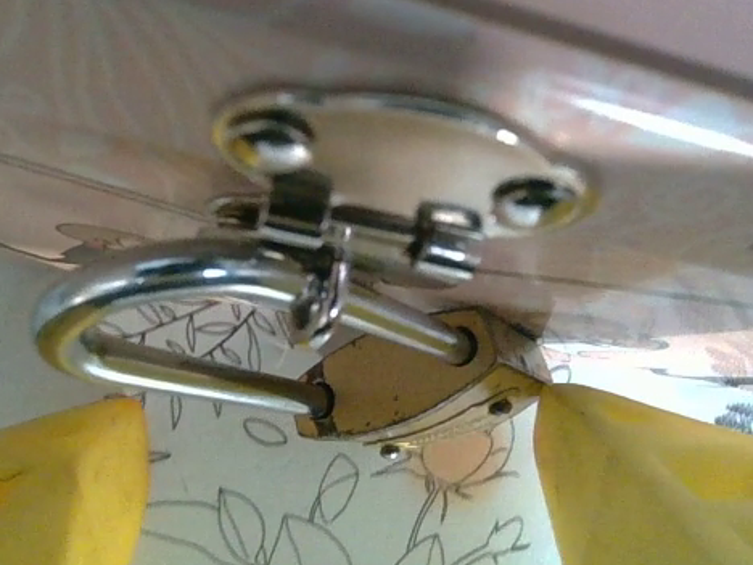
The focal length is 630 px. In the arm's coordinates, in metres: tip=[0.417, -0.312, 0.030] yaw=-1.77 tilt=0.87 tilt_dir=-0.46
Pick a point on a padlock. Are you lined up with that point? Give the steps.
Padlock: pixel (411, 391)
Going straight down, the gripper lands at: (336, 420)
Gap right in the image ≈ 0.008 m
Gap up in the image ≈ 0.004 m
Image right, in the arm's axes = (cos(yaw), sin(yaw)) = (cos(-1.77), sin(-1.77)) = (-0.198, -0.980)
Image up, in the arm's axes = (-sin(yaw), cos(yaw)) = (0.980, -0.198)
Move = gap right · image right + gap up · image up = 0.008 · (-0.198, -0.980) + 0.004 · (0.980, -0.198) = (0.002, -0.009) m
Target = tip + move = (0.417, -0.312) + (0.002, -0.009) = (0.419, -0.321) m
Length of the move = √(0.002² + (-0.009)²) = 0.009 m
Lined up (within 0.02 m)? 0.009 < 0.02, so yes
